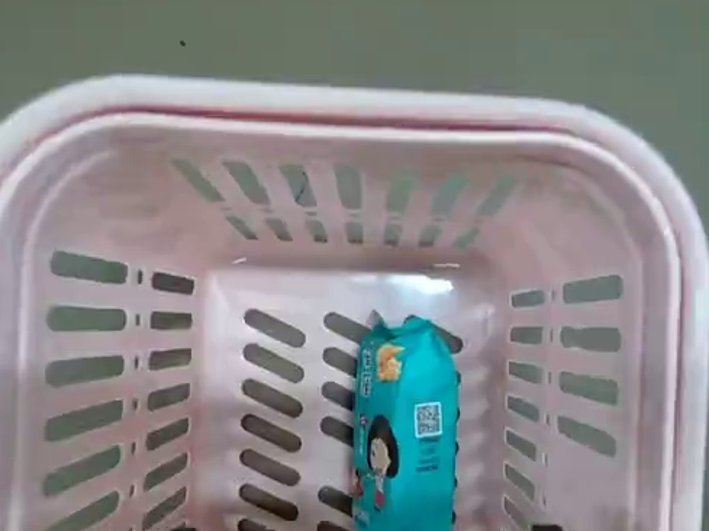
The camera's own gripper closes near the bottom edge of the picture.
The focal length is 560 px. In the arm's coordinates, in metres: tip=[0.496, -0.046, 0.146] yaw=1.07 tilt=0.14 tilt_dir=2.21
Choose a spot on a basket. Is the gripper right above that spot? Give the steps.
Basket: pixel (329, 105)
Spot straight below the gripper: (372, 454)
Gap right in the image ≈ -0.009 m
Gap up in the image ≈ 0.112 m
Image right, in the arm's axes = (cos(yaw), sin(yaw)) = (cos(1.07), sin(1.07)) = (0.480, 0.877)
Image up, in the arm's axes = (-sin(yaw), cos(yaw)) = (-0.877, 0.480)
Move = gap right × image right + gap up × image up = -0.009 × (0.480, 0.877) + 0.112 × (-0.877, 0.480) = (-0.103, 0.046) m
Goal = tip + move = (0.496, -0.046) + (-0.103, 0.046) = (0.393, 0.000) m
Length of the move = √((-0.103)² + 0.046²) = 0.113 m
Lined up (within 0.02 m)? 0.113 ≥ 0.02, so no
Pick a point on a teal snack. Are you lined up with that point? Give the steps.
Teal snack: pixel (403, 447)
Spot straight below the gripper: (372, 454)
Gap right in the image ≈ 0.014 m
Gap up in the image ≈ 0.005 m
Image right, in the arm's axes = (cos(yaw), sin(yaw)) = (cos(1.07), sin(1.07)) = (0.480, 0.877)
Image up, in the arm's axes = (-sin(yaw), cos(yaw)) = (-0.877, 0.480)
Move = gap right × image right + gap up × image up = 0.014 × (0.480, 0.877) + 0.005 × (-0.877, 0.480) = (0.002, 0.015) m
Goal = tip + move = (0.496, -0.046) + (0.002, 0.015) = (0.498, -0.031) m
Length of the move = √(0.002² + 0.015²) = 0.015 m
Lined up (within 0.02 m)? 0.015 < 0.02, so yes
